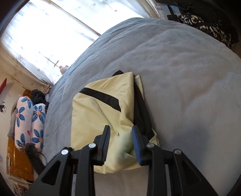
> distance camera the small plush toy located at x=63, y=68
Tell me briefly.
Somewhere near 112.1 centimeters.
> The spot at pixel x=102, y=138 — depth? Tell me briefly.
About 9.0 centimeters.
> delta depth the spot at pixel x=82, y=88 vs the spot at pixel x=156, y=135? Tell me briefly.
About 31.4 centimeters further away.
> Estimate, in the real 3D scene, the distance from the spot at pixel x=102, y=138 to the spot at pixel x=178, y=36. Tell me briefly.
Somewhere around 43.7 centimeters.
> How far back from the lens is the spot at pixel x=140, y=82? Answer in a sentence.
The depth is 26.7 centimeters.
> Does the spot at pixel x=178, y=36 sit beyond the 10 centimeters mark from the camera? Return a boolean.
True
